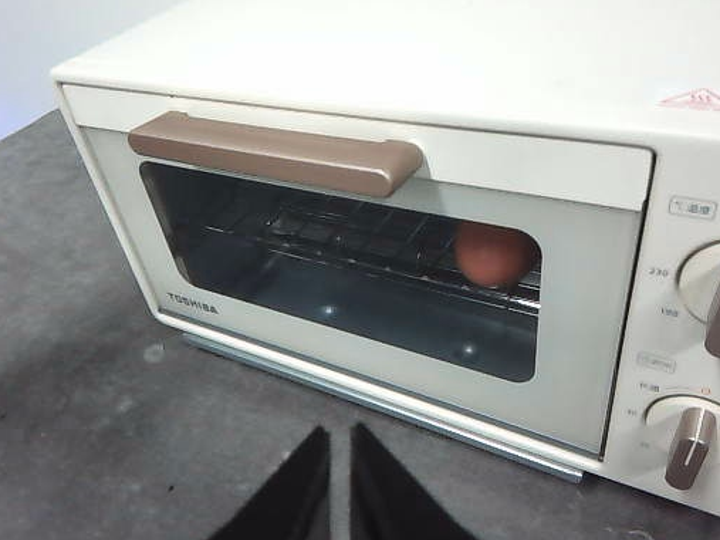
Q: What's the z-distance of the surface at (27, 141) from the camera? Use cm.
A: About 79.2 cm.
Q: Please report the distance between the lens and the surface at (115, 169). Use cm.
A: The depth is 35.8 cm.
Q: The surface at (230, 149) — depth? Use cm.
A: Looks like 26.1 cm.
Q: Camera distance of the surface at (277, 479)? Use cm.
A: I'd say 9.7 cm.
